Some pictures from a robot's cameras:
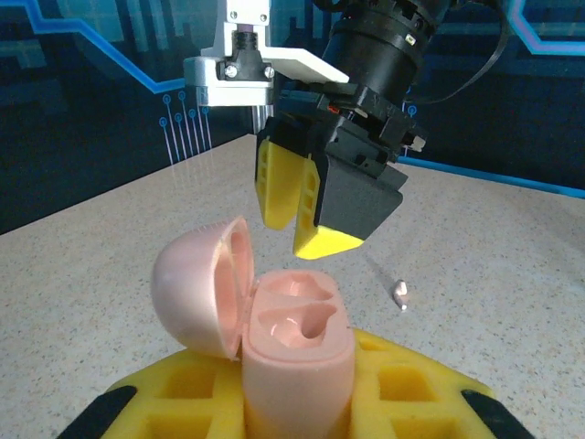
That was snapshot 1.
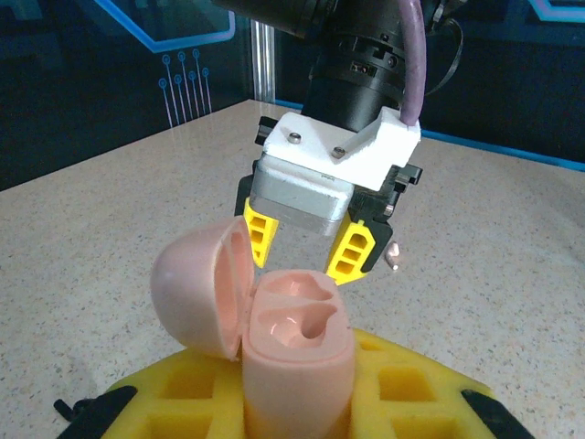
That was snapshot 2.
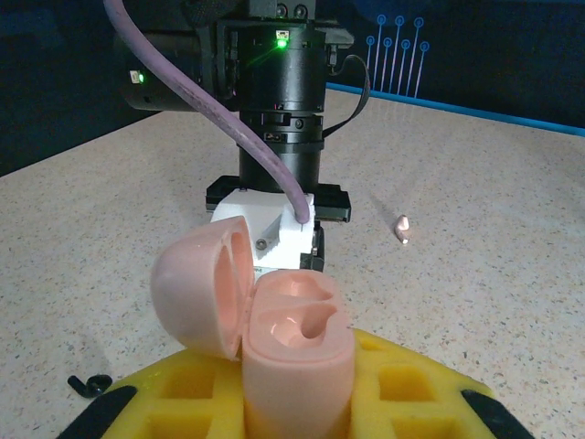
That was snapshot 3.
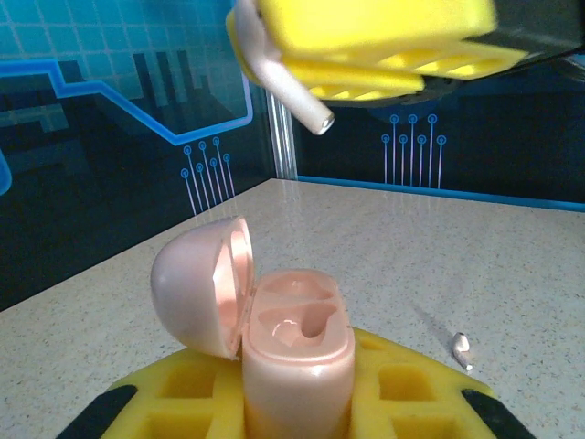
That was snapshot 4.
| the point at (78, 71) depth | 501 millimeters |
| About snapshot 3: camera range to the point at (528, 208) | 400 millimeters |
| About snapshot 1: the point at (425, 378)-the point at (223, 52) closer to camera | the point at (425, 378) |
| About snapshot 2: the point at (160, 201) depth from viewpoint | 479 millimeters |
